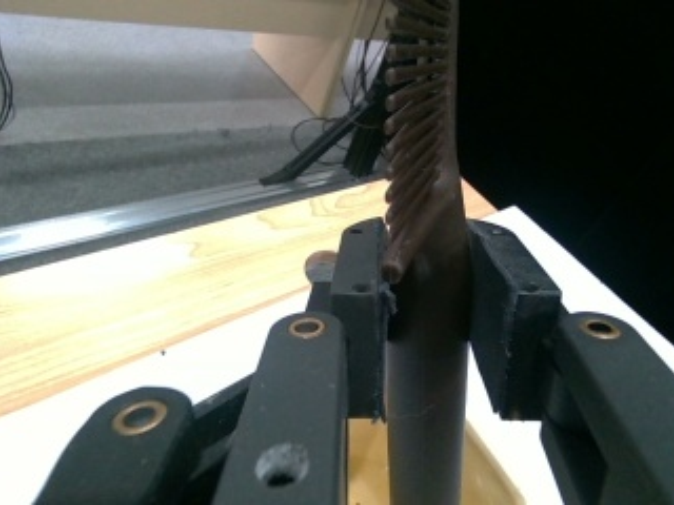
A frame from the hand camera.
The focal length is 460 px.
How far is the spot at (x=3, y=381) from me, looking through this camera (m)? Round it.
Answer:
0.26
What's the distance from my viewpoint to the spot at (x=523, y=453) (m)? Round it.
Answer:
0.29
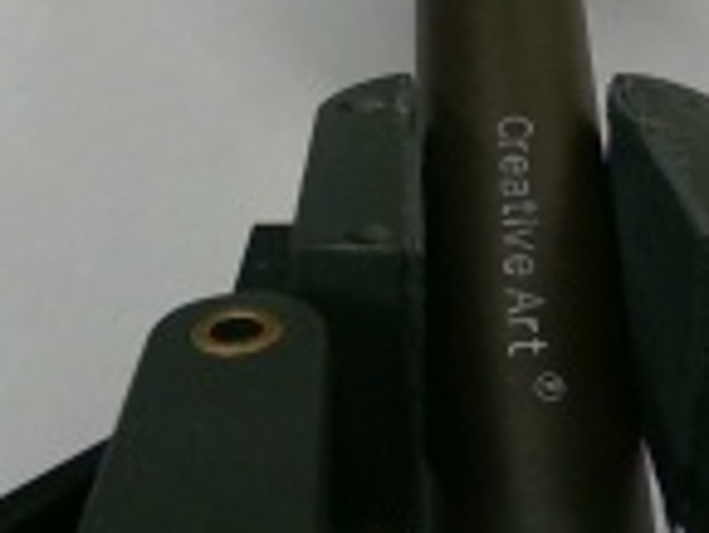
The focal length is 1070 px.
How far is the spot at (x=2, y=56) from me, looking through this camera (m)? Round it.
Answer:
0.22
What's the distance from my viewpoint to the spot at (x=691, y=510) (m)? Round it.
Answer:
0.08
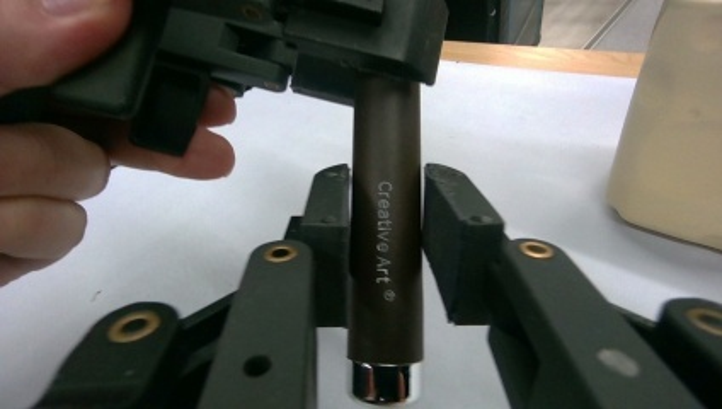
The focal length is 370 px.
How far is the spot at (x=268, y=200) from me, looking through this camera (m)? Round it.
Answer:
0.27
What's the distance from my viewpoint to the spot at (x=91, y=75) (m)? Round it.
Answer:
0.10
